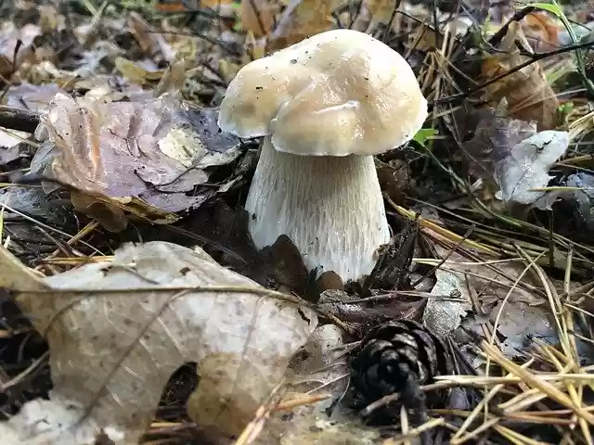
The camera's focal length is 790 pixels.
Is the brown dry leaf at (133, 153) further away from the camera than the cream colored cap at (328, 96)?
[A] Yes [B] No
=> A
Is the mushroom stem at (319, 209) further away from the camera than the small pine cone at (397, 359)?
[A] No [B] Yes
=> B
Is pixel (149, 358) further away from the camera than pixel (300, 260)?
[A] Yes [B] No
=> B
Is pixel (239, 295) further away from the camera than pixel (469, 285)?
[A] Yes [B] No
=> B
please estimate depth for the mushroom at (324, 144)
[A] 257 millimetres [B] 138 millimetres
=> A
